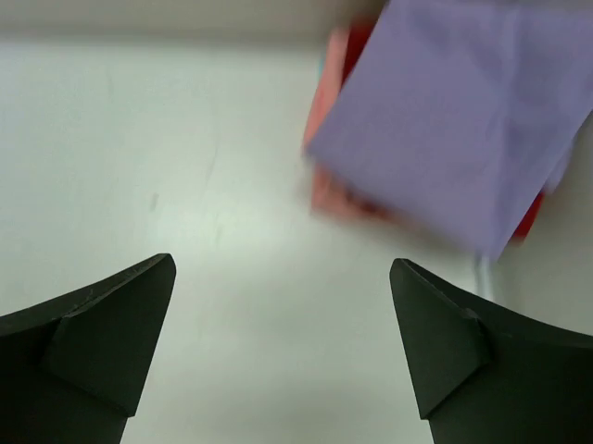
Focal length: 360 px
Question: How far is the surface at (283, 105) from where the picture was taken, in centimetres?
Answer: 48.1 centimetres.

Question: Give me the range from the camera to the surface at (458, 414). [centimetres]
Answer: 9.0 centimetres.

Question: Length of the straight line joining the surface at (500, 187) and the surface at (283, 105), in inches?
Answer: 11.1 inches.

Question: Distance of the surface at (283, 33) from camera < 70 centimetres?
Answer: Yep.

